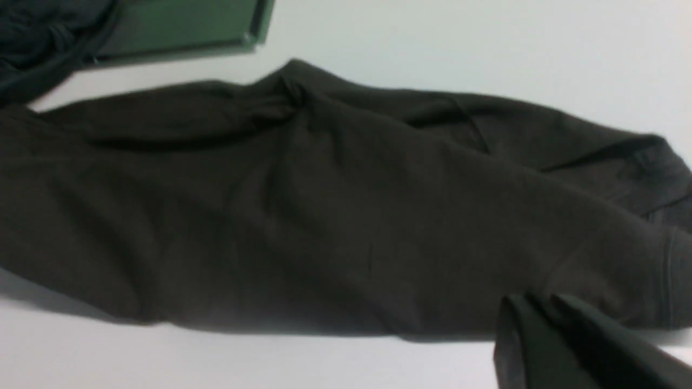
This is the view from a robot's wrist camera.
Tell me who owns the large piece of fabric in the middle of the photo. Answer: I can't tell who owns it from the photo.
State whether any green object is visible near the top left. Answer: Yes, there is one.
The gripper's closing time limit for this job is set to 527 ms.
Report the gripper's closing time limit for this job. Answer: The gripper's closing time limit is 527 ms.
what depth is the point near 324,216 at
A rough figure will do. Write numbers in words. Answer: Thirty-five centimetres.
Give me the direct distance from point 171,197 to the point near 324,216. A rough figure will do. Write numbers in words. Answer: Thirteen centimetres.
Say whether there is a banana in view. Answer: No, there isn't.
